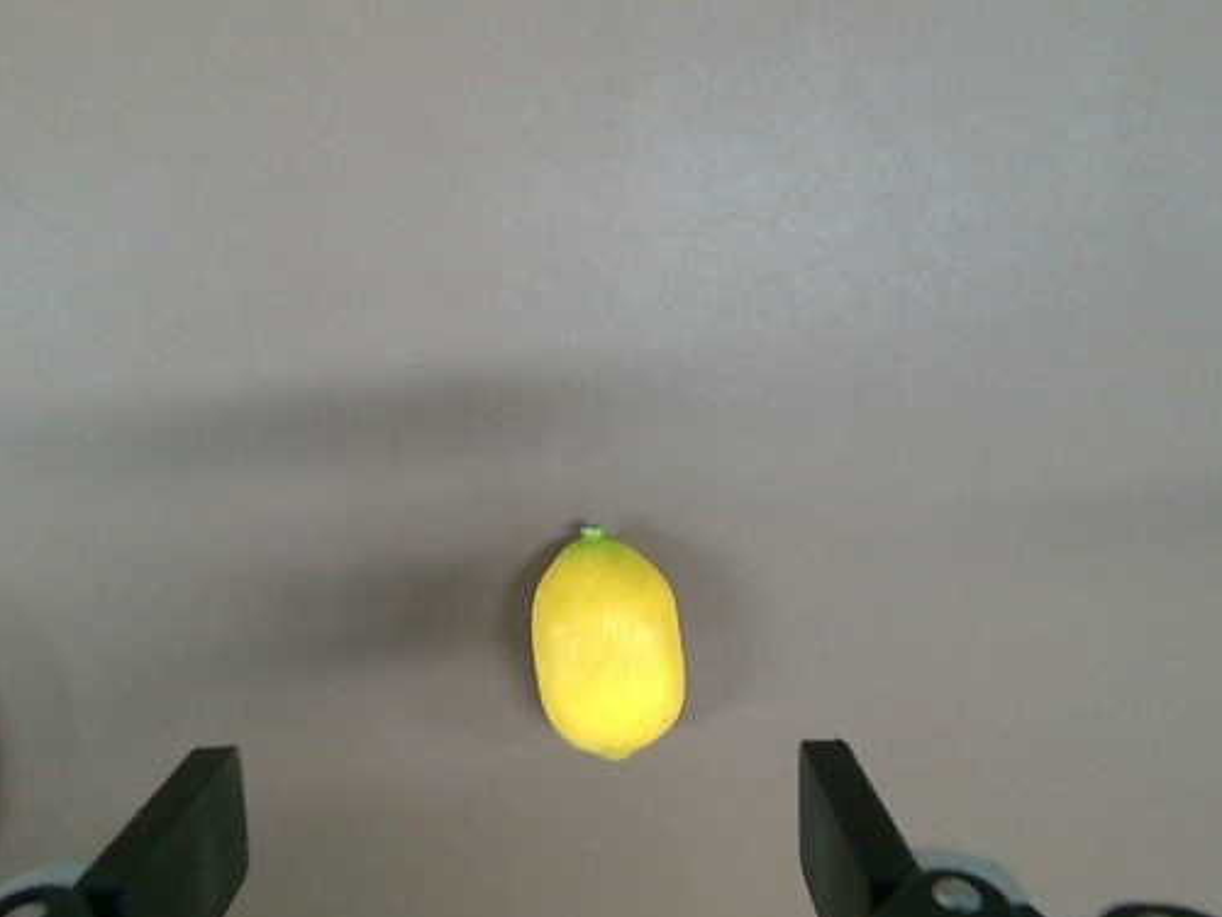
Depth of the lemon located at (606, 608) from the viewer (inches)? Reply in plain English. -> The lemon located at (606, 608) lies at roughly 14.1 inches from the camera.
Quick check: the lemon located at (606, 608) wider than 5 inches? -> No.
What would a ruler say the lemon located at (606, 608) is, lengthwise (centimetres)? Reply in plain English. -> The longest measurement of the lemon located at (606, 608) is around 9.0 centimetres.
